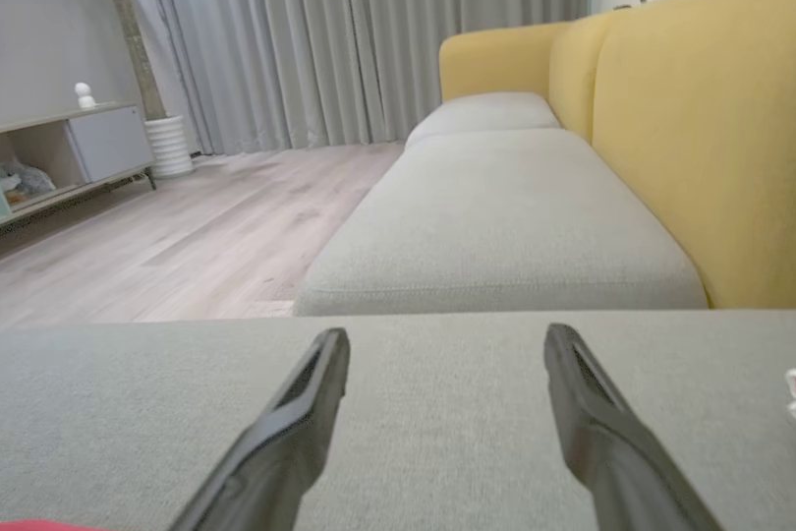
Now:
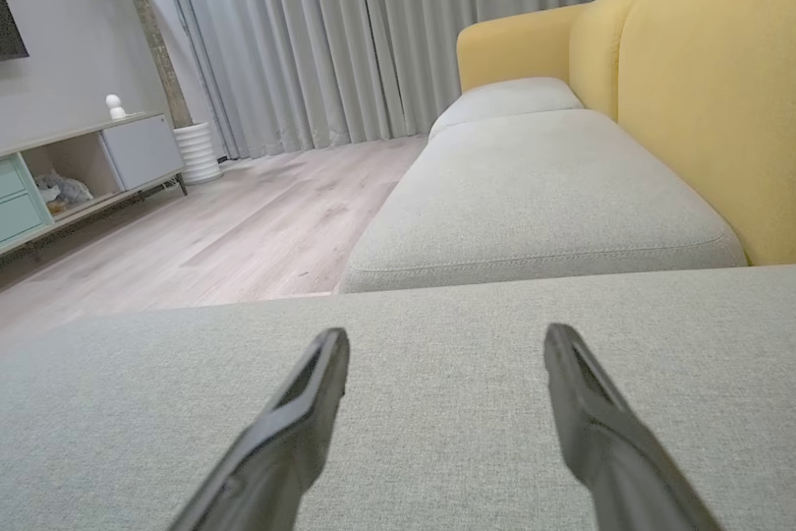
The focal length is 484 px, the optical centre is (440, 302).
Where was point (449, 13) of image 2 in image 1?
[433, 20]
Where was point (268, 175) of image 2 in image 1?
[242, 174]
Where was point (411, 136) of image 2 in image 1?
[390, 142]
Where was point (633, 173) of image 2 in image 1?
[600, 201]
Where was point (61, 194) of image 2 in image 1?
[21, 183]
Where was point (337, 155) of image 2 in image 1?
[314, 157]
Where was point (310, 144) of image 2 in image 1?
[287, 143]
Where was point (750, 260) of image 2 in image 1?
[710, 299]
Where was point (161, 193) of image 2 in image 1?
[129, 186]
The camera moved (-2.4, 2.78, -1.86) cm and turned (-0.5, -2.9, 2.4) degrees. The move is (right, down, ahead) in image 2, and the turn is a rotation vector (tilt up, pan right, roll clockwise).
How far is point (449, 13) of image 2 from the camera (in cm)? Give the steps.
In image 1: (433, 20)
Lens distortion: small
With the camera's turn undone = (433, 20) rotated by (0.5, 2.9, -2.4) degrees = (446, 14)
Shift in x = 446 − 449 = -3 px, too small to triangulate
Depth ≈ 329.4 cm
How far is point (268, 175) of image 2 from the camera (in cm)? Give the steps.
In image 1: (242, 174)
Lens distortion: small
With the camera's turn undone = (242, 174) rotated by (0.5, 2.9, -2.4) degrees = (264, 180)
Shift in y = 180 − 175 = 5 px, too small to triangulate
Depth ≈ 316.4 cm
